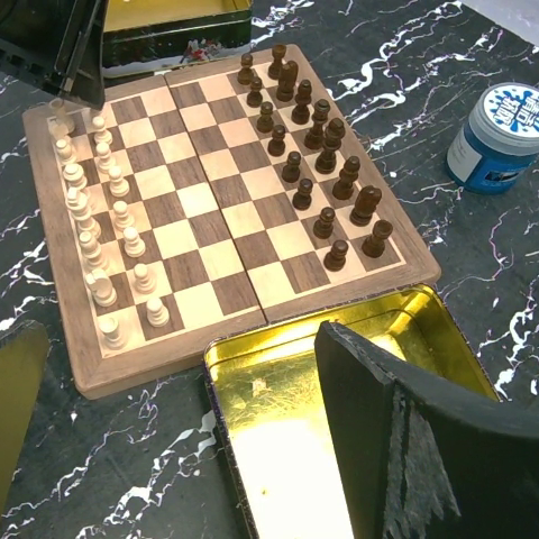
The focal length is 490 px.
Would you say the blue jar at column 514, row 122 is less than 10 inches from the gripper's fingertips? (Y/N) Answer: N.
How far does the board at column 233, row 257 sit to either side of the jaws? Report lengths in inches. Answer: 1.3 to the right
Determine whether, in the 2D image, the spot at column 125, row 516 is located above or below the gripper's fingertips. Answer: Below.
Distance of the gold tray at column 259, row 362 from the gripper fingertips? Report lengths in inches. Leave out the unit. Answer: 8.9
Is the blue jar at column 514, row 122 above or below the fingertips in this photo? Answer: Above.
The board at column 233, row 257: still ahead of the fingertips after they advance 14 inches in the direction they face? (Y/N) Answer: N.
